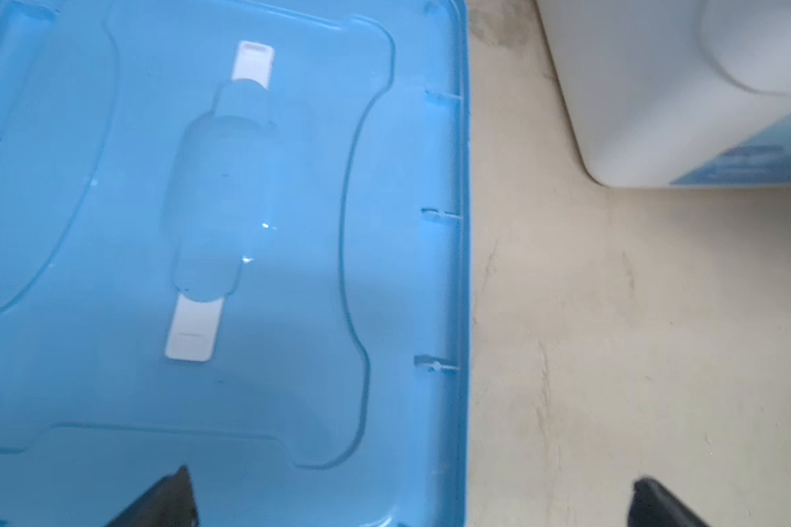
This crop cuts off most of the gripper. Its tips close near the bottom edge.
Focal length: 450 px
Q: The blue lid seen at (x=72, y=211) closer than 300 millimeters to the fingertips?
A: Yep
